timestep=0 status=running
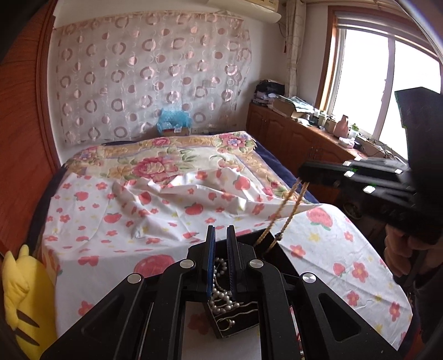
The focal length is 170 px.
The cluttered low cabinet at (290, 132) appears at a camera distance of 60.6 in.
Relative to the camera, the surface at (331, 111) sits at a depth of 60.5 in.
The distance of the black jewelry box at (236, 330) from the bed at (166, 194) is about 25.7 in.
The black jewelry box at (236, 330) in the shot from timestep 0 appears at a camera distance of 6.4 in.
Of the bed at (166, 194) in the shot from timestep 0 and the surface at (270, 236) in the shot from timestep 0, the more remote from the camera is the bed at (166, 194) in the shot from timestep 0.
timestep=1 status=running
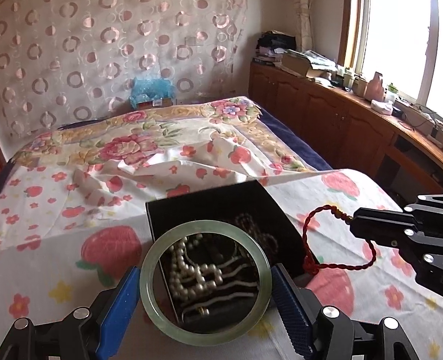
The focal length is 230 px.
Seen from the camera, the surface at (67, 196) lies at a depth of 25.7 in.
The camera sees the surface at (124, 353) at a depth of 5.4 in.
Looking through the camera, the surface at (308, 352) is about 2.2 in away.
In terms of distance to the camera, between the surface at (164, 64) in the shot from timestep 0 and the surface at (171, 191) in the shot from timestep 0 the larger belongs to the surface at (164, 64) in the shot from timestep 0.
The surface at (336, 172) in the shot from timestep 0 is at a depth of 4.7 in.
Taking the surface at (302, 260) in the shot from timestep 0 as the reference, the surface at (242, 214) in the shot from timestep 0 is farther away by 14.5 in.
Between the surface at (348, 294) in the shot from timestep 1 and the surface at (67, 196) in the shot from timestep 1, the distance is 32.5 in.
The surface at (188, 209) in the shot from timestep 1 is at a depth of 9.4 in.
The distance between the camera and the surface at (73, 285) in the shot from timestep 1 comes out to 7.2 in.
